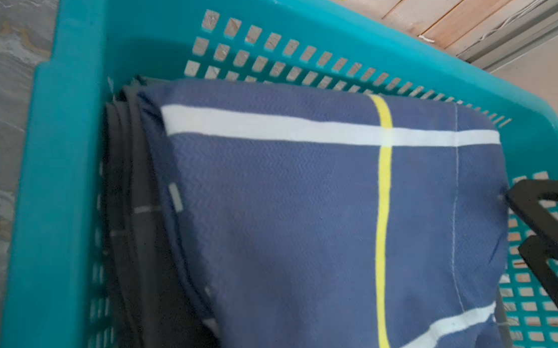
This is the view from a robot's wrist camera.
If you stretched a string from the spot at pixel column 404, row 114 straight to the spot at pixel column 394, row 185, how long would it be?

Straight line: 3.4 cm.

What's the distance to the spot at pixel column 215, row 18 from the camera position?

I'd estimate 13.9 cm.

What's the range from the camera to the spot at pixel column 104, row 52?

Around 10.2 cm.

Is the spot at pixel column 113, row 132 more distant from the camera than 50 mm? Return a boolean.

True

